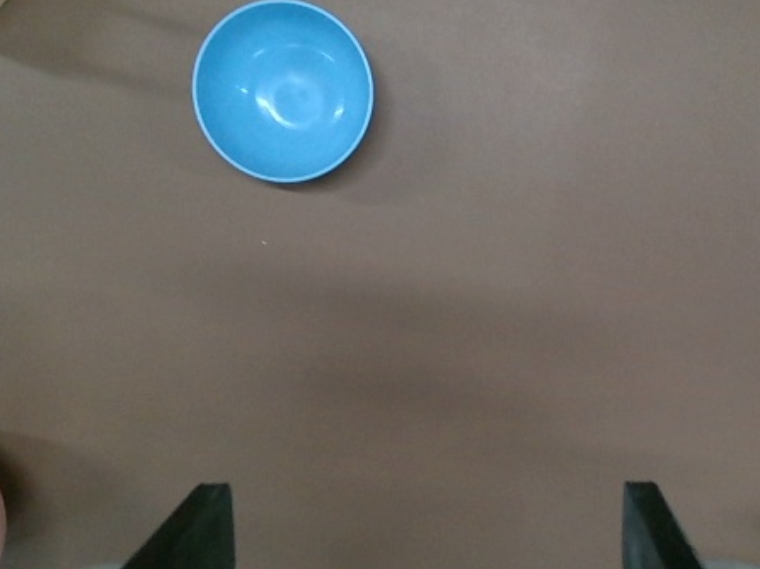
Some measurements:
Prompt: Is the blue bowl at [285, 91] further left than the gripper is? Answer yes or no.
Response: yes

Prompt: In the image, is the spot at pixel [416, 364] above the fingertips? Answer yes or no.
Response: yes

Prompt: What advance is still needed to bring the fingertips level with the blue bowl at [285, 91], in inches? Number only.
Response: 14.9

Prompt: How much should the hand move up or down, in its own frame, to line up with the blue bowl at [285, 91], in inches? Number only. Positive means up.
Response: 6.1

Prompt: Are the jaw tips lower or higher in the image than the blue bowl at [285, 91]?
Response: lower

